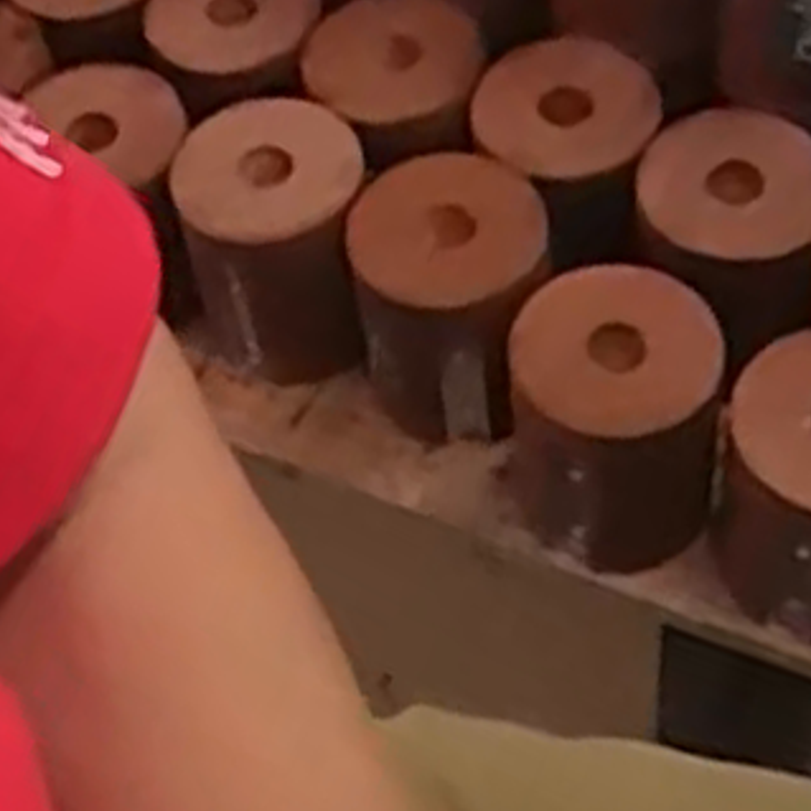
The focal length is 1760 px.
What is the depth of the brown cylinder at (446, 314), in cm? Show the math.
Edges: (452, 151), (450, 441)
True size ≈ 11.8 cm
Size in pixels = sqrt((452 - 450)^2 + (441 - 151)^2) = 290 px
Depth = focal length * true size / size in pixels = 1760 * 11.8 / 290 = 71.6 cm
